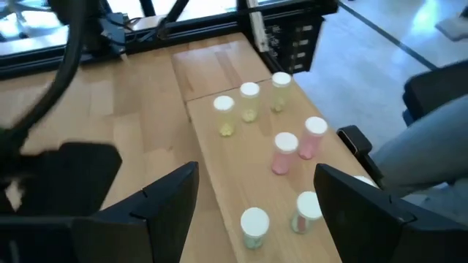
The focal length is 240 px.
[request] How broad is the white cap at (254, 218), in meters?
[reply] About 0.025 meters.
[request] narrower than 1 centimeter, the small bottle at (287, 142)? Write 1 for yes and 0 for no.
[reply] 0
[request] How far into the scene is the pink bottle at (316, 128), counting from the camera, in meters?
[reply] The pink bottle at (316, 128) sits about 0.281 meters away.
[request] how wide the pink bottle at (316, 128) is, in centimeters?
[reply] It measures about 2.2 centimeters.
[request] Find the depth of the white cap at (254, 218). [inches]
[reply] About 8.6 inches.
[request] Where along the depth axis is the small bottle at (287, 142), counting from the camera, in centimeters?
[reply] Its depth is about 26.9 centimeters.
